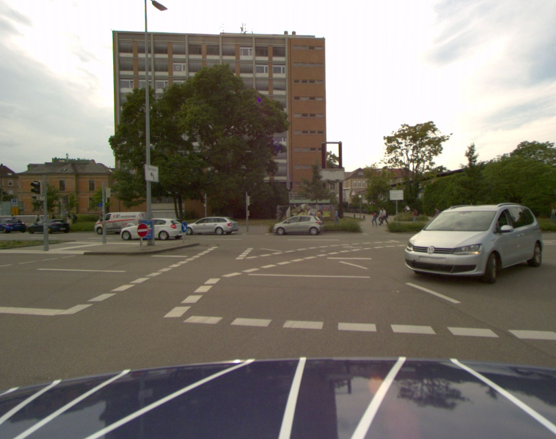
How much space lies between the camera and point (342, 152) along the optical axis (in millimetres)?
40316

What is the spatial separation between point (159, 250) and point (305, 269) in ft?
25.0

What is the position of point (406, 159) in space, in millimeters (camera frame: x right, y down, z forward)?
(24665, -11287, 53291)

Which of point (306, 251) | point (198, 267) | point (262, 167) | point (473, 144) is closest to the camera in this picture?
point (198, 267)

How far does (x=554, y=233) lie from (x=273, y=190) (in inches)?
1223

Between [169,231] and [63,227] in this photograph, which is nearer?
[169,231]

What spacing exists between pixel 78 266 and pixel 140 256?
2.12 m

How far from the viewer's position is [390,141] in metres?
50.7

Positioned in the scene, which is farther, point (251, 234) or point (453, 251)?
point (251, 234)

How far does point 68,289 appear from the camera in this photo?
7.33m

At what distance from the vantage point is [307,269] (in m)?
8.77

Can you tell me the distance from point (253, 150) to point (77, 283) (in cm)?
3144

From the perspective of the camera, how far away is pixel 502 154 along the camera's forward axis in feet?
90.1

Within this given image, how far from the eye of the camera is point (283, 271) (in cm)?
853

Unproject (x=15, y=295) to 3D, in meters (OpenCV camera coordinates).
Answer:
(-5.58, 1.62, 6.92)

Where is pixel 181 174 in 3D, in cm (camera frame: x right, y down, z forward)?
(-973, -470, 3138)

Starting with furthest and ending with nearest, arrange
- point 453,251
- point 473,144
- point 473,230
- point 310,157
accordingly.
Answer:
point 310,157 > point 473,144 > point 473,230 > point 453,251

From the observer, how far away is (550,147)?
82.3 feet

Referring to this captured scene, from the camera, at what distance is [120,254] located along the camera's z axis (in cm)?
1252

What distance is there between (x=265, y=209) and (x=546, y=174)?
30897 mm

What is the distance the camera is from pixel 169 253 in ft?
43.5

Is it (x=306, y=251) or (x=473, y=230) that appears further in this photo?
(x=306, y=251)

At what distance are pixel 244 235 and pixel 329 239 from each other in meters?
7.65
